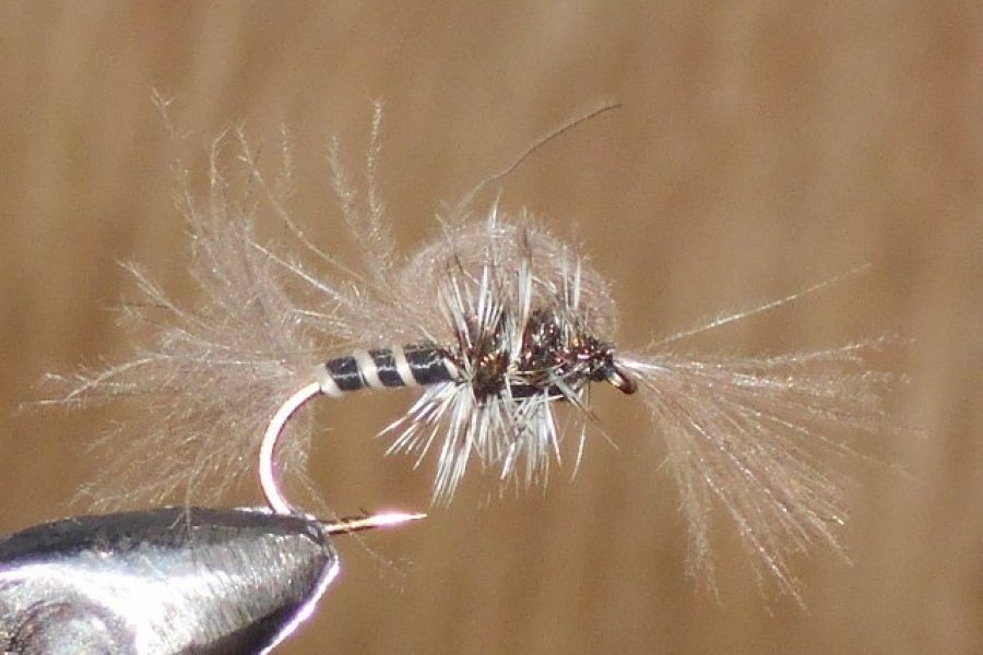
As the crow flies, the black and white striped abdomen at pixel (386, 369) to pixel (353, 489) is 0.008 meters.
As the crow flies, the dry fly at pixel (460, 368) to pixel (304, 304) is 0.005 meters.
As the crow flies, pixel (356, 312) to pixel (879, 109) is 0.015 meters.
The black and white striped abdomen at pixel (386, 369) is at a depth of 0.032 meters.
